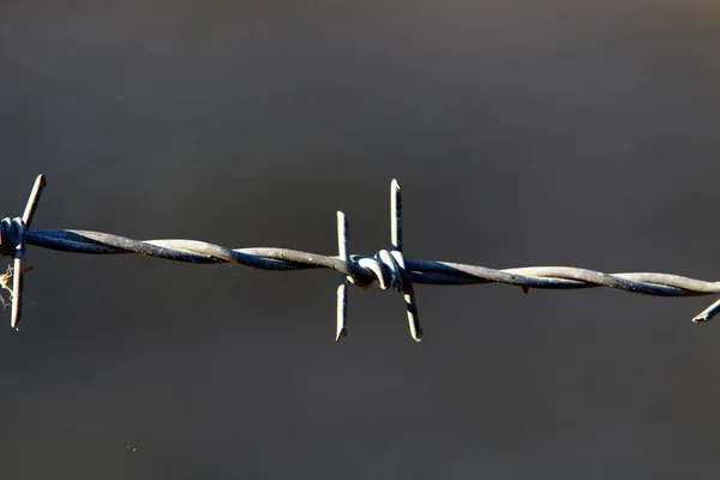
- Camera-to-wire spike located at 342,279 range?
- 34 cm
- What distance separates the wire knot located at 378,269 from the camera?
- 34 cm
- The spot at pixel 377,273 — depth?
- 34 cm
